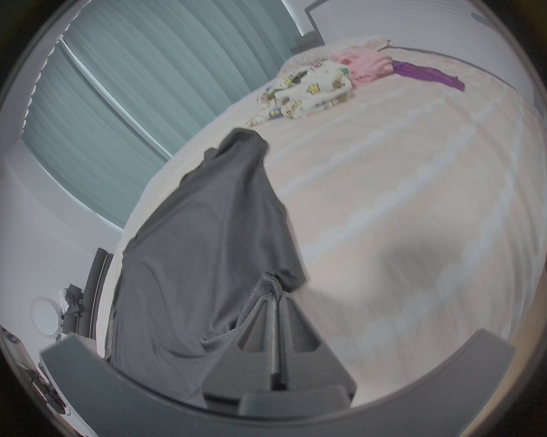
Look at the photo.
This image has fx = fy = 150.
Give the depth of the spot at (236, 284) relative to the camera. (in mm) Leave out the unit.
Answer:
126
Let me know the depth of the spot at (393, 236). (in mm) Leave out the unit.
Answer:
91
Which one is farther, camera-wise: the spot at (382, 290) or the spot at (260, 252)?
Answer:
spot at (260, 252)
